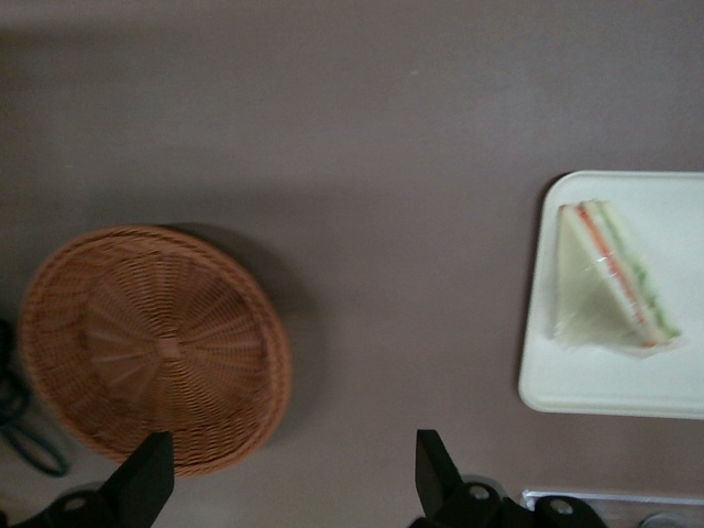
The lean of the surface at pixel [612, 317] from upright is 64 degrees.
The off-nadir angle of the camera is 15 degrees.
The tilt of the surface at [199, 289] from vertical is 84 degrees.
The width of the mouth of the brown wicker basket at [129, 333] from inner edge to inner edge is 10.6 inches.
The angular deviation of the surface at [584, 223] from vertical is 89 degrees.
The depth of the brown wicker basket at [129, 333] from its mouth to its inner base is 1.9 inches.
